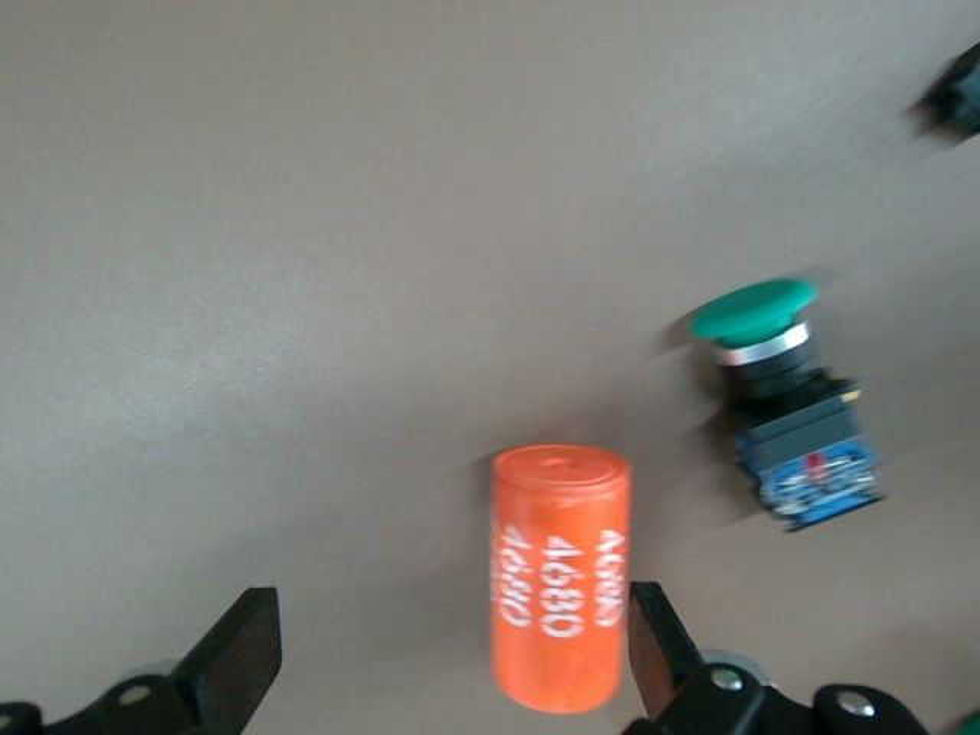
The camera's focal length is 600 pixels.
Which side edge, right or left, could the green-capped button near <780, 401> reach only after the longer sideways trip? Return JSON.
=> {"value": "left"}
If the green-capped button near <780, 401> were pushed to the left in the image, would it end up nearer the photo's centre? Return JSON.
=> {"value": "yes"}
